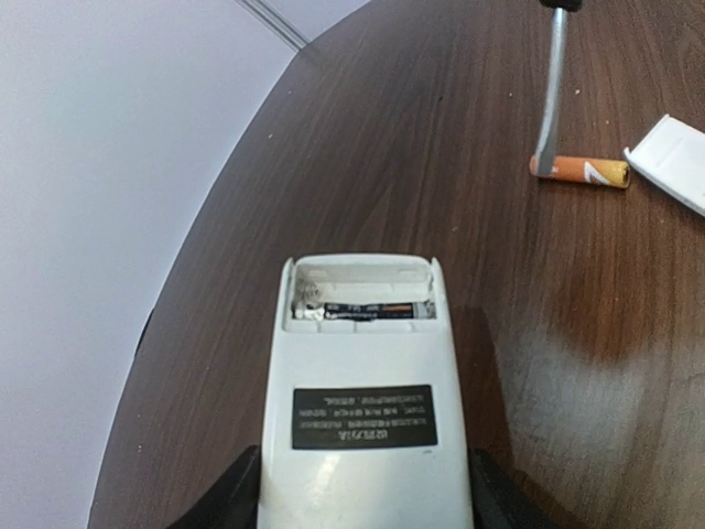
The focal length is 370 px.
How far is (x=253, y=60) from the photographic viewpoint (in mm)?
644

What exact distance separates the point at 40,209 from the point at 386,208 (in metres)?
0.53

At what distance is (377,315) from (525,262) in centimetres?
6.6

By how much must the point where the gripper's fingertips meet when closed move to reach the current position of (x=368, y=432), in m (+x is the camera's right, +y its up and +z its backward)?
(0.001, 0.014, 0.007)

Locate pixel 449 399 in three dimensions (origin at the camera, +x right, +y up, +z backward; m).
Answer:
(0.023, -0.033, -0.092)

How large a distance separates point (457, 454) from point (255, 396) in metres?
0.17

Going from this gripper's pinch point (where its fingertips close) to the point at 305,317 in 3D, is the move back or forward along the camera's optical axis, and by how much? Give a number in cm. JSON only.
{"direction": "forward", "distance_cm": 1.8}

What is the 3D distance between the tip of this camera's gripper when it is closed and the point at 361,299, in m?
0.05

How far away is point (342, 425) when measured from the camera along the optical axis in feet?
0.29

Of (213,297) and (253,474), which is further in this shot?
(213,297)

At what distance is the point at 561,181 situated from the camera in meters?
0.14

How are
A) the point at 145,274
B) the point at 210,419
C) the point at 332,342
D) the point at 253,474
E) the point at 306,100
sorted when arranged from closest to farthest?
the point at 253,474 → the point at 332,342 → the point at 210,419 → the point at 306,100 → the point at 145,274

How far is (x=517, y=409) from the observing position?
113 millimetres

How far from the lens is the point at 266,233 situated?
31.7cm

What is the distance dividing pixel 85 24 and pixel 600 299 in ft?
2.54

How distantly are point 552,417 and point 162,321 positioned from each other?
1.516 feet

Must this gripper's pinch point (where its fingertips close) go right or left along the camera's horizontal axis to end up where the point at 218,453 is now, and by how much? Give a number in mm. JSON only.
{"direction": "left", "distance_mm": 97}

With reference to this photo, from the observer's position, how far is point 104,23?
0.44 meters

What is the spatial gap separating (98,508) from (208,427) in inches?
14.20

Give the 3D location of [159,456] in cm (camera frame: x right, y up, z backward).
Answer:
(-18.7, -16.8, -28.0)

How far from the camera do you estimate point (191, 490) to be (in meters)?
0.22

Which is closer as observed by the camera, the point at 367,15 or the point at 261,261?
the point at 261,261

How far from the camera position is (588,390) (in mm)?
98

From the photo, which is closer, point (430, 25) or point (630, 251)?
point (630, 251)

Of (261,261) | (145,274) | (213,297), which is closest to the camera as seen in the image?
(261,261)

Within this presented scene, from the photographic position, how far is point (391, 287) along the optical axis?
12.2cm

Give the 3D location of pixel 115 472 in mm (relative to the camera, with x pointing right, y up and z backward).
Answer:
(-315, -251, -355)
